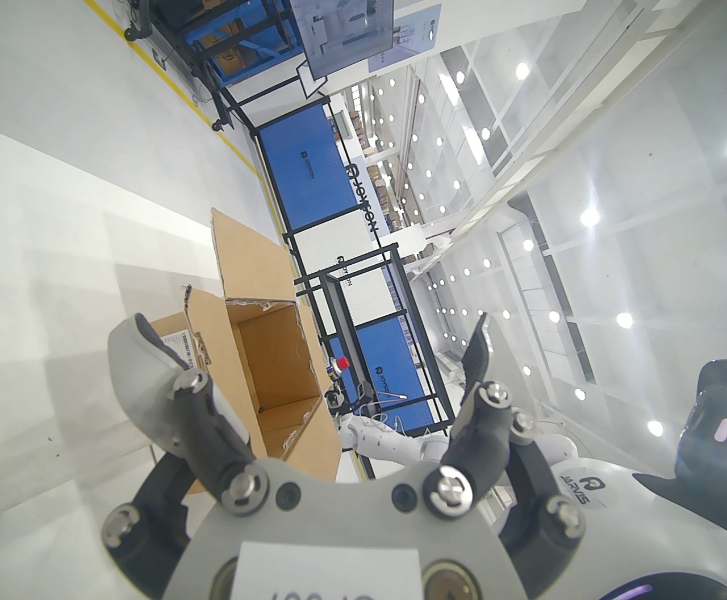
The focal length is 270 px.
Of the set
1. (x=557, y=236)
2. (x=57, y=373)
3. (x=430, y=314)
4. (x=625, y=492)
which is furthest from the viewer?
(x=430, y=314)

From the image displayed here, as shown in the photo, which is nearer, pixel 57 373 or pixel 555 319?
pixel 57 373

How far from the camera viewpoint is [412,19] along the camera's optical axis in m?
2.59

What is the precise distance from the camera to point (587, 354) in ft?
14.28

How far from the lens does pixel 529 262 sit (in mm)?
4815

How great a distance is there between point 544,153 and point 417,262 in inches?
109.83

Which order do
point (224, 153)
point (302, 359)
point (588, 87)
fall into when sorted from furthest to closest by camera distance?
point (588, 87), point (224, 153), point (302, 359)

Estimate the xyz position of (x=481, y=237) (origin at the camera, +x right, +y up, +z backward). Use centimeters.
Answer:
(276.4, 140.0, -554.4)

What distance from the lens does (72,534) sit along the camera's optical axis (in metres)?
0.22

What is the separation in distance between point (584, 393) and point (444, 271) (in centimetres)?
342.6

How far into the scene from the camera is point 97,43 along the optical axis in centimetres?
128.3

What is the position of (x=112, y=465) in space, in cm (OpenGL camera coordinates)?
(-26.5, -18.1, -28.7)

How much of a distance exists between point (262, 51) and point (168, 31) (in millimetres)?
1015

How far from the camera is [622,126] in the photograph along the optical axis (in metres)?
3.10

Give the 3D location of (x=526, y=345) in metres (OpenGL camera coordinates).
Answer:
(3.561, -0.797, -5.307)

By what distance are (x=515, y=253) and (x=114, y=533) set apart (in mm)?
5967

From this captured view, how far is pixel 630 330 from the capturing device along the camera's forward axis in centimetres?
362.1

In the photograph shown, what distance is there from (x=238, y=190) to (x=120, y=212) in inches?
97.52

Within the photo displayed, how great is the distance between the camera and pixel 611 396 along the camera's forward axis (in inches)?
160.06

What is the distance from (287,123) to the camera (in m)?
3.46

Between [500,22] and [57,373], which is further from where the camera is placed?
[500,22]

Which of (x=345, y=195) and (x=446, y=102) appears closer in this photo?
(x=345, y=195)

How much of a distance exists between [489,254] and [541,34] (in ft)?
11.25
